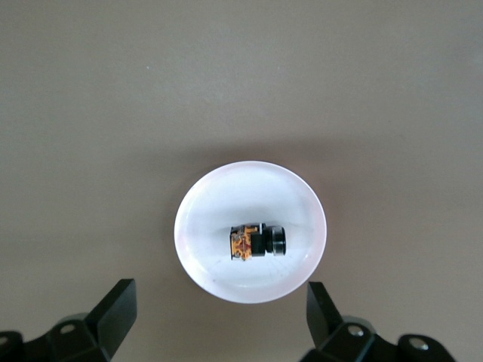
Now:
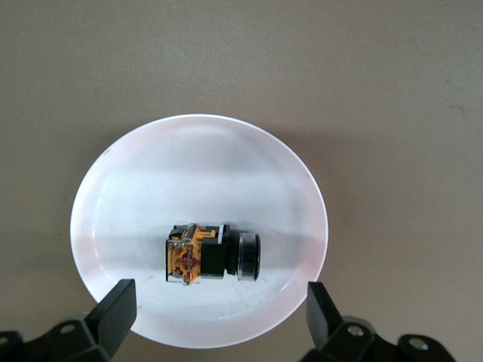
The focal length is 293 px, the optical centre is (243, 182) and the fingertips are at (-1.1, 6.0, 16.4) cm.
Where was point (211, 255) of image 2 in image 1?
[256, 241]
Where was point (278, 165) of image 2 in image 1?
[291, 185]
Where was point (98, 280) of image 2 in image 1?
[190, 264]
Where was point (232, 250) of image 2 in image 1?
[269, 238]
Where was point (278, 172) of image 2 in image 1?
[291, 189]
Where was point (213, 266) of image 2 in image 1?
[258, 248]
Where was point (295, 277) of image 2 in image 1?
[309, 253]
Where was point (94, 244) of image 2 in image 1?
[186, 243]
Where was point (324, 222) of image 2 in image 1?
[322, 217]
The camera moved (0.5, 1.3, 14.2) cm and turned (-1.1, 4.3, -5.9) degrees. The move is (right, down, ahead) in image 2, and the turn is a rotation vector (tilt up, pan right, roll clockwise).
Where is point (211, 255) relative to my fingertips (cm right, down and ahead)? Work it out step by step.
Match in image 1: (256, 241)
Lens distortion: small, but the point shifts too little to triangulate reliably
Estimated depth ≈ 20.3 cm
Right of the camera = (x − centre x) × depth / focal length = (211 − 243) × 20.3 / 293 = -2.2 cm
Down from the camera = (y − centre y) × depth / focal length = (255 − 182) × 20.3 / 293 = 5.1 cm
Offset = (right, down, depth) − fingertips = (-2.2, 5.1, 20.3) − (-1.1, 6.0, 16.4) = (-1.1, -0.9, 3.9) cm
Would closing now pinch that exact spot? no
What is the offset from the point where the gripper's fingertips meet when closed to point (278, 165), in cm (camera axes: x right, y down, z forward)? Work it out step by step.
Match in image 1: (291, 185)
Lens distortion: small
Corrected for the turn = (291, 185) rotated by (1.1, -4.3, 5.9) degrees = (268, 183)
Shift in y = 183 − 165 = 18 px
Pixels from centre = 183 − 182 = 1 px
Depth = (focal length × move down − pixels from centre × move ahead) / shift = (293 × 1.3 − 1 × 14.2) / 18 = (380.9 − 14.2) / 18 = 366.7 / 18 = 20.4 cm
Right of the camera = (x − centre x) × depth / focal length = (278 − 243) × 20.4 / 293 = 2.4 cm
Down from the camera = (y − centre y) × depth / focal length = (165 − 182) × 20.4 / 293 = -1.2 cm
Offset = (right, down, depth) − fingertips = (2.4, -1.2, 20.4) − (-1.1, 6.0, 16.4) = (3.5, -7.2, 4.0) cm
Would closing now pinch that exact spot? no
